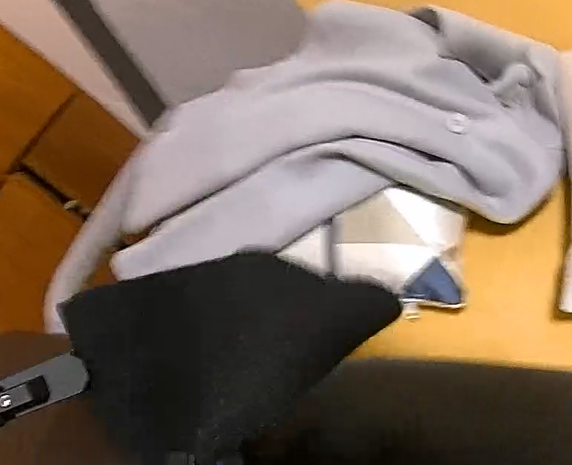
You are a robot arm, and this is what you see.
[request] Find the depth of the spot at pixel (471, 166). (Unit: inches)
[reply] 16.6
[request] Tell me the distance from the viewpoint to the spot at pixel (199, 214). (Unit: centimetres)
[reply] 57.0
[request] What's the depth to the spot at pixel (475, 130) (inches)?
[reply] 17.1
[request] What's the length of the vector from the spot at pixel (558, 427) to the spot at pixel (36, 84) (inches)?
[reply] 55.1
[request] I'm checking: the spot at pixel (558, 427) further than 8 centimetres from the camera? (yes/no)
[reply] Yes
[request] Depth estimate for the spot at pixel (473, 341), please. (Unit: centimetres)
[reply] 39.3
